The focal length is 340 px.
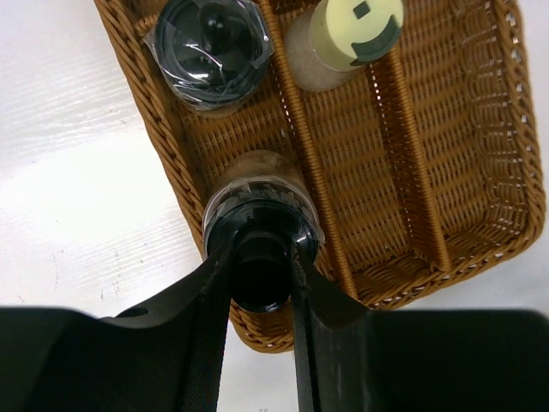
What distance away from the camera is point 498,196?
329 mm

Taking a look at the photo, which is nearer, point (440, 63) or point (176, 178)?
point (176, 178)

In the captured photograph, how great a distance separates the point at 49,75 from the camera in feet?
0.89

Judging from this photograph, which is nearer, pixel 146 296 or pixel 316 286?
pixel 316 286

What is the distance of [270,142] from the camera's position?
0.30 meters

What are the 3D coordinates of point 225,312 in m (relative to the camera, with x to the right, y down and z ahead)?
(-0.017, 0.036, 0.118)

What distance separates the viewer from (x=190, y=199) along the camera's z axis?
0.824 ft

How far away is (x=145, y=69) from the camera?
0.743 ft

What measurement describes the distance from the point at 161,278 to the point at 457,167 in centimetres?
30.9

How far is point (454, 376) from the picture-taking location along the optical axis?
0.03 meters

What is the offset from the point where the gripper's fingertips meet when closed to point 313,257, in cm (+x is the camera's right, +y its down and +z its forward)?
(2.4, 0.6, 1.0)

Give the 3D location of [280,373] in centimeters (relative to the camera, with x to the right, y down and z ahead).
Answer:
(0.6, 17.7, 36.1)

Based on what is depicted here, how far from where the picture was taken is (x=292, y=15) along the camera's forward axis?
28.1cm

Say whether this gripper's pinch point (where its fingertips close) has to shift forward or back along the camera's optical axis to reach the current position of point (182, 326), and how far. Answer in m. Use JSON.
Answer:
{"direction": "back", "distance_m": 0.084}

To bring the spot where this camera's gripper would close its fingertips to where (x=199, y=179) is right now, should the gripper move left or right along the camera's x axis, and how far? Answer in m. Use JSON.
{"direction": "left", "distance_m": 0.057}

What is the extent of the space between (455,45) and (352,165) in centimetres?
14.3

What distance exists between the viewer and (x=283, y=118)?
0.30 metres

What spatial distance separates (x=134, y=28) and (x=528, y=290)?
1.563 ft

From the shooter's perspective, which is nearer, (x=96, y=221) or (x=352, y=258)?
(x=96, y=221)

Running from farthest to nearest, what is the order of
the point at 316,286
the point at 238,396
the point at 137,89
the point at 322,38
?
the point at 238,396, the point at 137,89, the point at 322,38, the point at 316,286

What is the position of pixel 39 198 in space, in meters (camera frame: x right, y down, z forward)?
(-0.204, -0.009, 0.289)

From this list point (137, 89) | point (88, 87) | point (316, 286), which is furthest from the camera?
point (88, 87)

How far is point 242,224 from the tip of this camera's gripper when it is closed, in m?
0.01

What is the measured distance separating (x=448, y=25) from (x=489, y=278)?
270 millimetres

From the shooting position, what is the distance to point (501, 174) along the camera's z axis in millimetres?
316

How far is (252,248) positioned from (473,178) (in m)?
0.29

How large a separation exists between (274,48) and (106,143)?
6.40 inches
